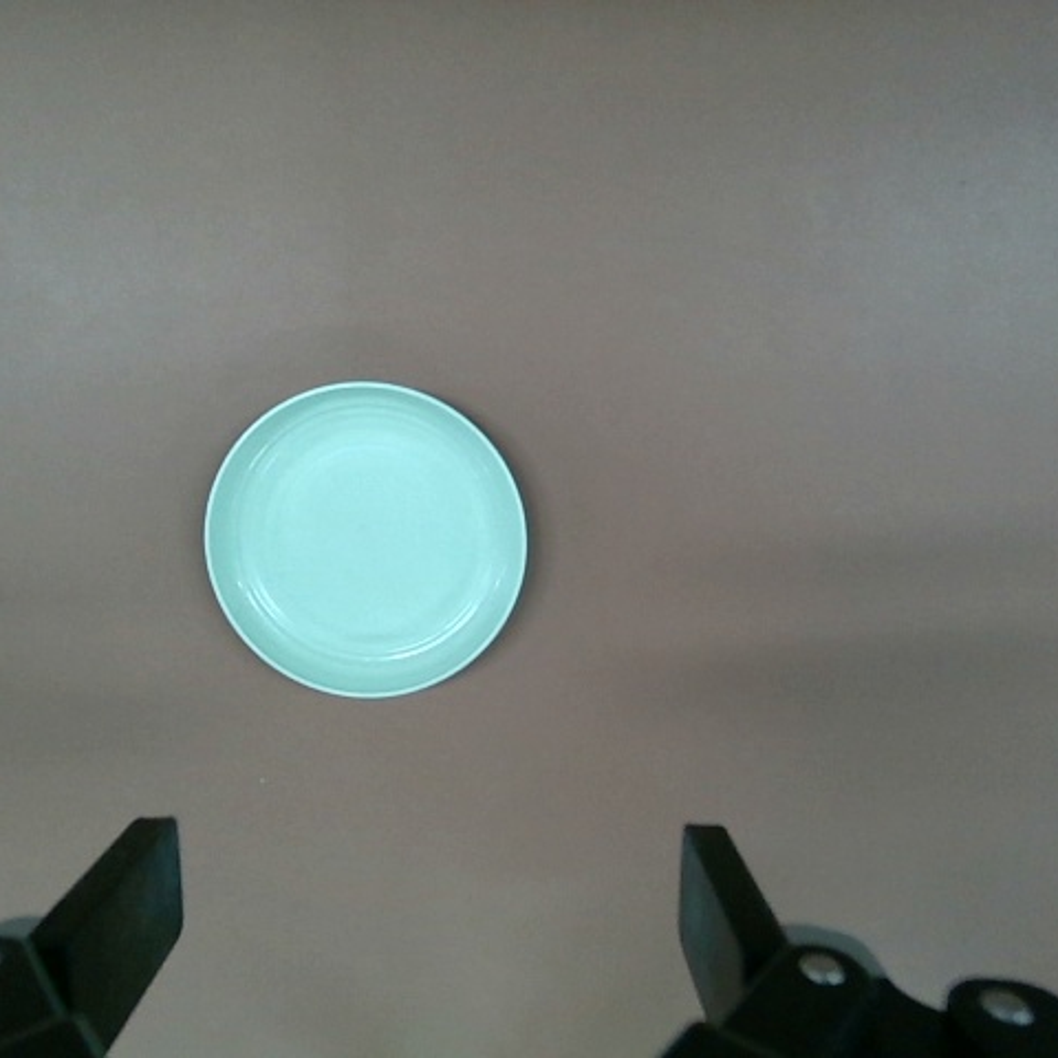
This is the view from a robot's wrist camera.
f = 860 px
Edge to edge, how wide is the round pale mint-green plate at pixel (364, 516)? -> 198 millimeters.
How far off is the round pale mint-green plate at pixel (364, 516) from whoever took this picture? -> 542 millimeters.
